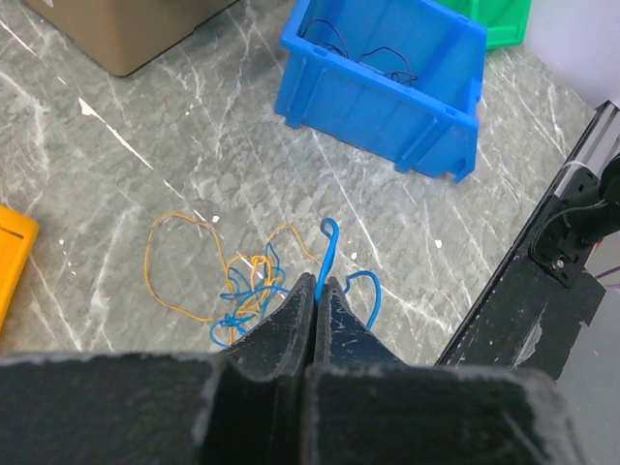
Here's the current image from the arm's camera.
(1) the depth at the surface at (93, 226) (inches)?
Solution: Around 14.8 inches.
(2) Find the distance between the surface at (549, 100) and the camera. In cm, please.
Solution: Depth: 62.9 centimeters.
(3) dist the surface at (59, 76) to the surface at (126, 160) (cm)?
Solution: Roughly 11.0 centimeters in a straight line.
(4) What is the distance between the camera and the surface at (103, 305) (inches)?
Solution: 13.9 inches.
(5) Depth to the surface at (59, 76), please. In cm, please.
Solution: That's 42.0 centimeters.
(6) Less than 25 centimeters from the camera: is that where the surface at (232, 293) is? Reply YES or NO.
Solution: NO
